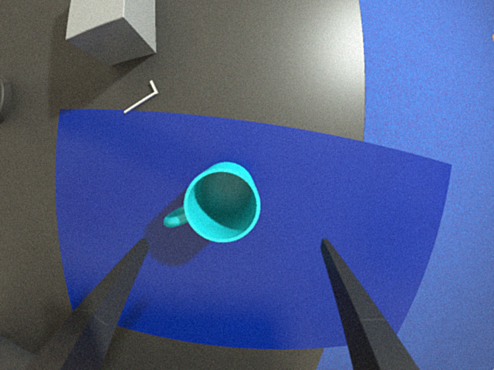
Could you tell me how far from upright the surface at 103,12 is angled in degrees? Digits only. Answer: 90
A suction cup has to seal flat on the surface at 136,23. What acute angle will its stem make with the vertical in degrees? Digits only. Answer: 90
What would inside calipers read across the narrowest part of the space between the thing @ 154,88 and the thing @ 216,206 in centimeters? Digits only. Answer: 11.7
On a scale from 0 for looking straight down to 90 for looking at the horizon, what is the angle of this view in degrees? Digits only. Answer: 9
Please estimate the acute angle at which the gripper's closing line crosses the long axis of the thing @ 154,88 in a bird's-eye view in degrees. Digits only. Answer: 26
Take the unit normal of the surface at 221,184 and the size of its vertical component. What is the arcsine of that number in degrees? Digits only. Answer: 90
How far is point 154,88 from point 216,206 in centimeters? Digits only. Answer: 16.9
